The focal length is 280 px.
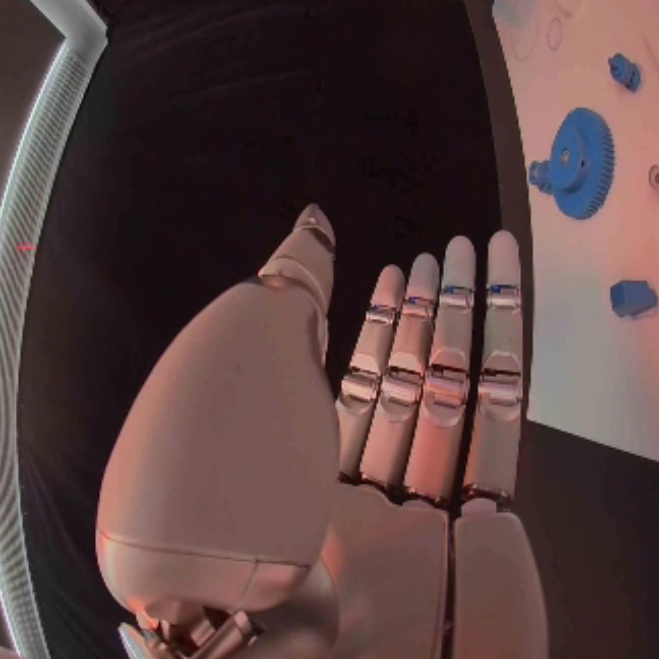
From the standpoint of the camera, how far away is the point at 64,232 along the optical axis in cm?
77.8

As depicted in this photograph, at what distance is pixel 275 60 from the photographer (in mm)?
664

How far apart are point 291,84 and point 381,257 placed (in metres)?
0.470

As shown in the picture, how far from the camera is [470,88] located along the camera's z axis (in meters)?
0.585

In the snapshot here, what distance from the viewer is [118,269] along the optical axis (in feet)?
2.342

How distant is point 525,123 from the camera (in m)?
0.218

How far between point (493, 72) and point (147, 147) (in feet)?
3.151

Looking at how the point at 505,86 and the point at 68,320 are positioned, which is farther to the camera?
the point at 68,320

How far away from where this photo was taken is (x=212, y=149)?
26.65 inches

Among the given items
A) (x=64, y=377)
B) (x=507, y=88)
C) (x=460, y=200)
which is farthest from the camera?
(x=64, y=377)

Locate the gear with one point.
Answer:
(574, 161)

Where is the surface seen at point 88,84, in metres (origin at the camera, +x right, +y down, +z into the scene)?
(-1.179, -0.988, 0.829)

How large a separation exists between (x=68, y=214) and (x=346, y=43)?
117.1 cm

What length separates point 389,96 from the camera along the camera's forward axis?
0.614 m

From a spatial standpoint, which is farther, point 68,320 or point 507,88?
point 68,320

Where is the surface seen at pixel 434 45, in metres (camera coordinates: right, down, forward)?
(0.316, -0.639, 0.604)

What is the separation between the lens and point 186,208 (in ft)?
2.234

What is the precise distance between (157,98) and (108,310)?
0.622 m
